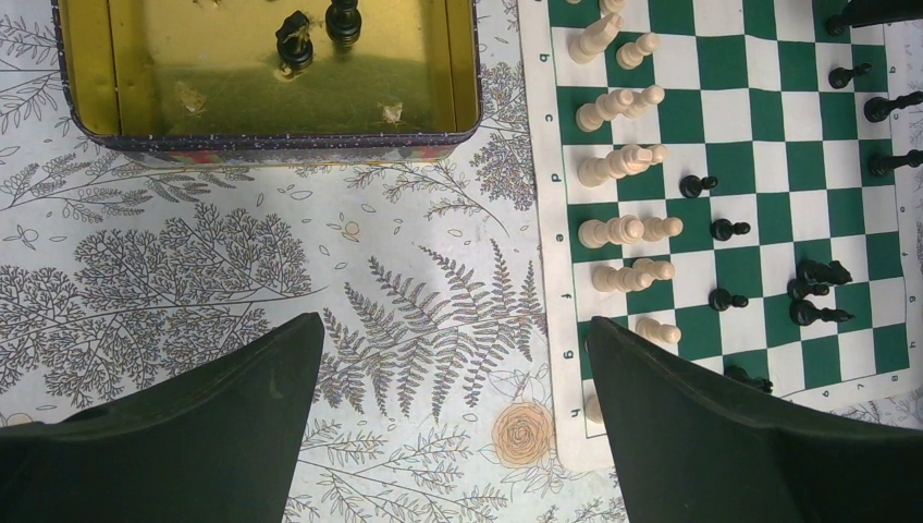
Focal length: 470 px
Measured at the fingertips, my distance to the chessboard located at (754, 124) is 304 mm.
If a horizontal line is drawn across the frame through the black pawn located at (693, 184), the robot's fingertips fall below it.
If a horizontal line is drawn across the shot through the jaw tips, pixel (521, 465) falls below it.
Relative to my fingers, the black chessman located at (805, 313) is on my right.
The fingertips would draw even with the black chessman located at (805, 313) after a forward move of 108 mm.
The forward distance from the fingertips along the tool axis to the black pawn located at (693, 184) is 159 mm.
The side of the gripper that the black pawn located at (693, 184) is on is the right.
